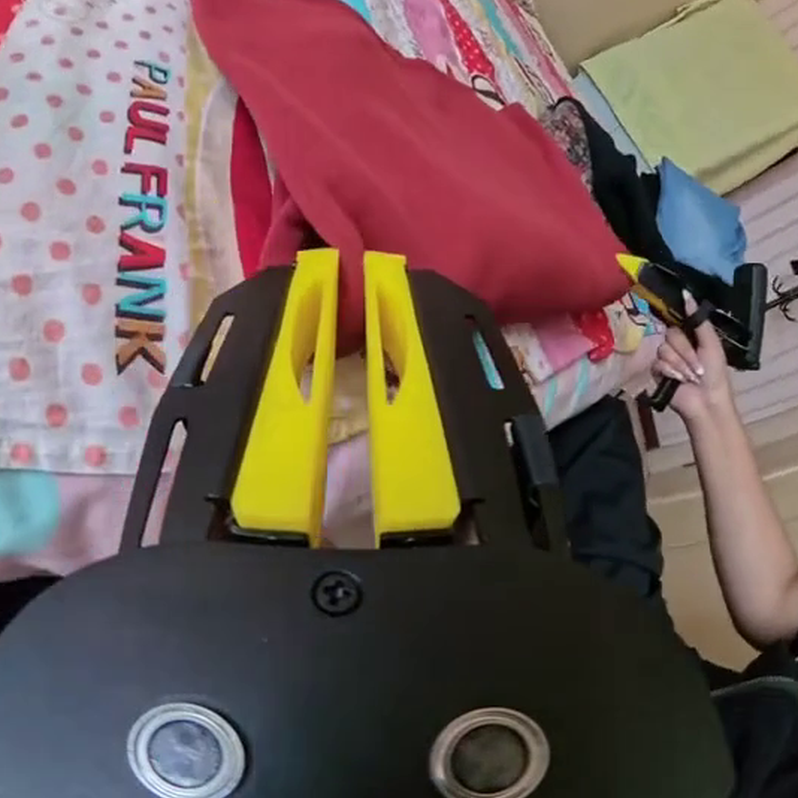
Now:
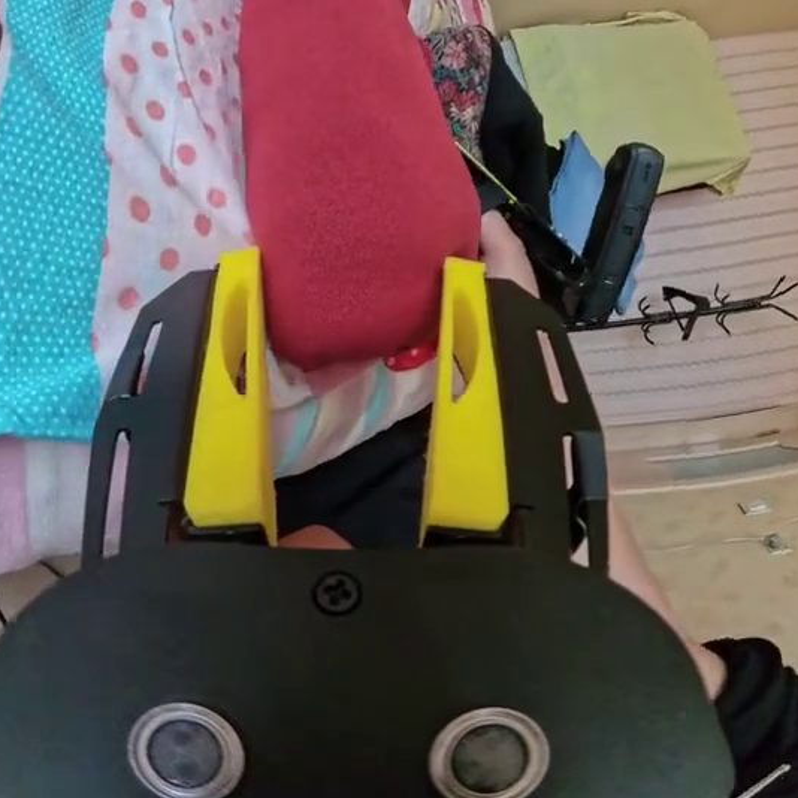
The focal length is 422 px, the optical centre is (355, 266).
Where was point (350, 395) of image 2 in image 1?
[568, 375]
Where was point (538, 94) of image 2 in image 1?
[624, 119]
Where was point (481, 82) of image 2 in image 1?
[585, 153]
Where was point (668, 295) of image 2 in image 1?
[797, 268]
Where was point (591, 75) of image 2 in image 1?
[665, 82]
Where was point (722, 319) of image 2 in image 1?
out of view
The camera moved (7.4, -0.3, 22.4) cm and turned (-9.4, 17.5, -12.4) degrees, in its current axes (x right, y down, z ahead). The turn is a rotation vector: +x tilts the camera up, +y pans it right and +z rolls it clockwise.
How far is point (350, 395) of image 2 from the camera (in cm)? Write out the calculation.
In image 1: (568, 375)
Lens distortion: too large to triangulate
Depth by eye ~ 25.5 cm
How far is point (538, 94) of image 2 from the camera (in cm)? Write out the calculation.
In image 1: (624, 119)
Lens distortion: too large to triangulate
Depth by eye ~ 198.0 cm
